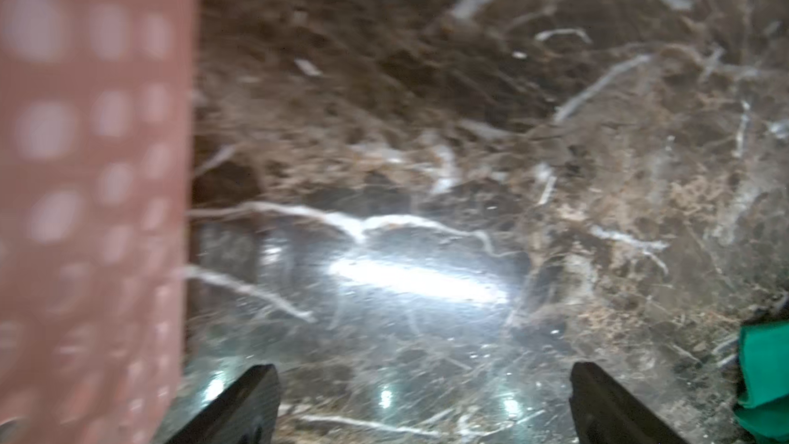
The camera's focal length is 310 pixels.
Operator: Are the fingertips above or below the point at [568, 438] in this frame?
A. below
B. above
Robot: B
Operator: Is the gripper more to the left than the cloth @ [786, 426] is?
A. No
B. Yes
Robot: B
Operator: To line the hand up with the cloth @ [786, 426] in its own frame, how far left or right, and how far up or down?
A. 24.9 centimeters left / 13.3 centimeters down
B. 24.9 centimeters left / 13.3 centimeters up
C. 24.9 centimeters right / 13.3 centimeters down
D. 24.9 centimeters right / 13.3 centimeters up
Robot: C
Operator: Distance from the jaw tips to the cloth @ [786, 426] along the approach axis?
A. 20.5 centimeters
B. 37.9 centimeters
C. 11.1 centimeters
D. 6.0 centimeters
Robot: D
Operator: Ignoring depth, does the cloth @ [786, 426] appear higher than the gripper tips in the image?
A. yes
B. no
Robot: B
